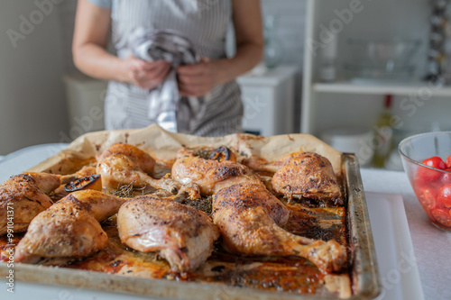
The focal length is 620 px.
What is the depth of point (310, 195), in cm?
65.7
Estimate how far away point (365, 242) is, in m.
0.559
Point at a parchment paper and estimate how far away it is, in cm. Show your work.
Location: (176, 140)
Endpoints: (30, 170), (338, 151)
Apparent span = √((338 − 30)² + (170 − 151)²) = 309 px
Real span ≈ 38.6 cm
Depth = focal length × real span / apparent span = 620 × 38.6 / 309 = 77.4 cm
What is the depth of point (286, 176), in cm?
67.4
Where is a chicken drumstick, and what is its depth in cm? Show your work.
Location: (263, 229)
Endpoints: (214, 201), (342, 266)
Apparent span = √((342 − 214)² + (266 − 201)²) = 144 px
Real span ≈ 13.5 cm
Depth = focal length × real span / apparent span = 620 × 13.5 / 144 = 58.1 cm
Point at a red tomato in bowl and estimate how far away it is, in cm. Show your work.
Location: (431, 172)
Endpoints: (420, 177), (442, 159)
Apparent span = √((442 − 420)² + (177 − 159)²) = 28 px
Real span ≈ 2.9 cm
Depth = focal length × real span / apparent span = 620 × 2.9 / 28 = 64.2 cm
